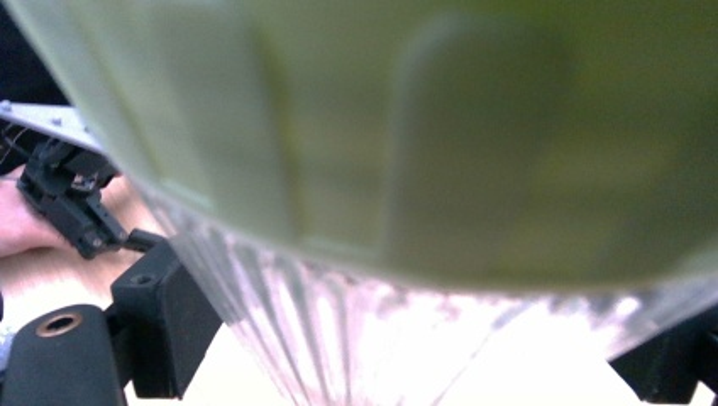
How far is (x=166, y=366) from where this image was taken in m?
0.070

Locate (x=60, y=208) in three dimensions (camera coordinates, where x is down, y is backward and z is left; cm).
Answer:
(0.5, -29.9, 24.4)

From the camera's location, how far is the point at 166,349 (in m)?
0.069

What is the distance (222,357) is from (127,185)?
0.817ft

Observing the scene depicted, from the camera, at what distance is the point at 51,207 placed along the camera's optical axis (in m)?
0.298

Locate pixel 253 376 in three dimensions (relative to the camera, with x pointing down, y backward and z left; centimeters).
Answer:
(13.6, -28.5, 8.2)

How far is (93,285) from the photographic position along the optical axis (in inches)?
13.30

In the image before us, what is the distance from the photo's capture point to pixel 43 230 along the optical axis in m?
0.310

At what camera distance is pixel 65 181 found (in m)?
0.302

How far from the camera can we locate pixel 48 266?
0.351m

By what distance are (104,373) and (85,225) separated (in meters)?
0.311

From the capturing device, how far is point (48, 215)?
302 mm

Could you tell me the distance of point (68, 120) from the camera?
0.941 feet

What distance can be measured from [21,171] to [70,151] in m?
0.047

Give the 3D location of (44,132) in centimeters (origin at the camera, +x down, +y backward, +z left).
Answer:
(-5.4, -28.1, 24.1)
